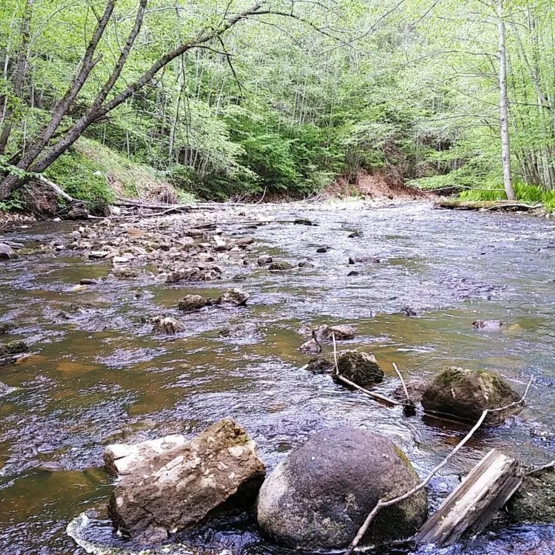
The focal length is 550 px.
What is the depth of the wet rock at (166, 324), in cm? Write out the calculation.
Edge pixels: (151, 323), (182, 326)
Physical span ≈ 30.0 cm
Span in pixels = √((182 - 151)² + (326 - 323)²) = 31 px
Distance from the camera = focal length × physical span / span in pixels = 550 × 30.0 / 31 = 532.3 cm
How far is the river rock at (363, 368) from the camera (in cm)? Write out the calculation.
Edge pixels: (338, 371), (384, 371)
Physical span ≈ 32.8 cm
Span in pixels = 384 - 338 = 46 px
Distance from the camera = focal length × physical span / span in pixels = 550 × 32.8 / 46 = 392.2 cm
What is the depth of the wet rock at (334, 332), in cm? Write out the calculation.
Edge pixels: (312, 333), (356, 332)
Physical span ≈ 39.4 cm
Span in pixels = √((356 - 312)² + (333 - 332)²) = 44 px
Distance from the camera = focal length × physical span / span in pixels = 550 × 39.4 / 44 = 492.5 cm
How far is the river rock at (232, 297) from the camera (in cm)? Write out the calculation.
Edge pixels: (219, 295), (249, 298)
Physical span ≈ 34.3 cm
Span in pixels = √((249 - 219)² + (298 - 295)²) = 30 px
Distance from the camera = focal length × physical span / span in pixels = 550 × 34.3 / 30 = 628.8 cm
